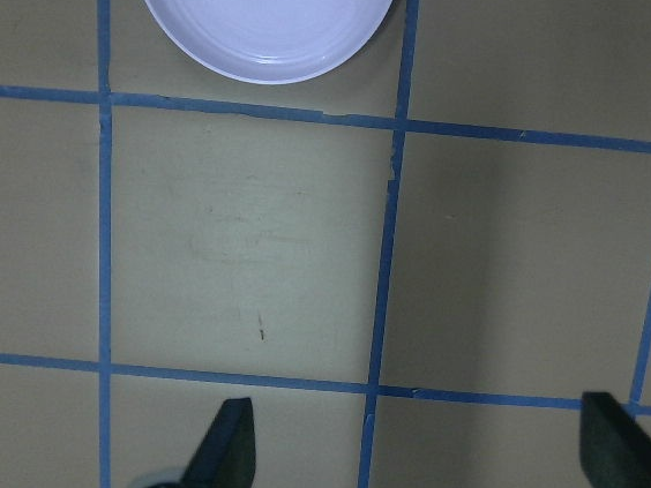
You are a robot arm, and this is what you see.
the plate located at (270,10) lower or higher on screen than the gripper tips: Higher.
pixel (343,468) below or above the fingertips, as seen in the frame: Below.
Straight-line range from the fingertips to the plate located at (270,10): 35.3 centimetres.
